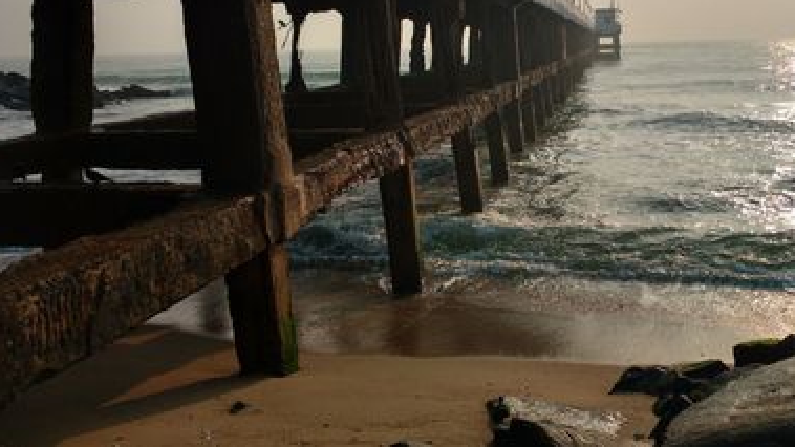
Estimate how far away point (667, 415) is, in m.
4.465
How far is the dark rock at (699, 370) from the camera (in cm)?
520.3
